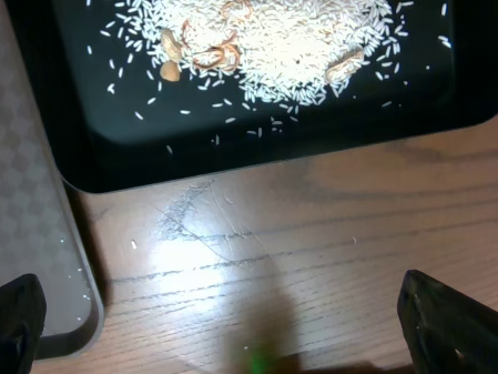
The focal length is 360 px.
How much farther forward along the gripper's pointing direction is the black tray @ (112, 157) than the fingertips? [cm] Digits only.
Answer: 16.8
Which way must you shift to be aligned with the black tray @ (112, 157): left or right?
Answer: left
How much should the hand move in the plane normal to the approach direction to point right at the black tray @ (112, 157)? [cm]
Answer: left: 7.4; down: 2.6
